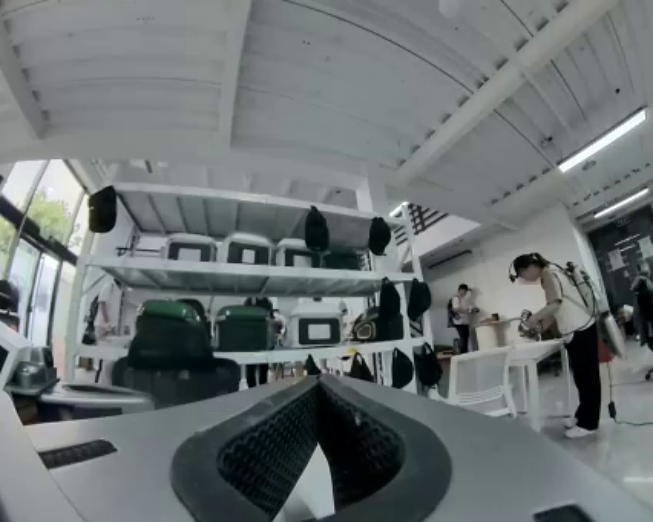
How far would I have to move to get from the surface at (385, 264) to the surface at (354, 238) in a straight line, in m? -> around 0.42 m
How long would a straight line from the surface at (448, 181) to the surface at (500, 169) be, in m? -> around 0.74 m
Tell me which of the surface at (285, 150) and the surface at (448, 181) sits nearer to the lens. -> the surface at (285, 150)
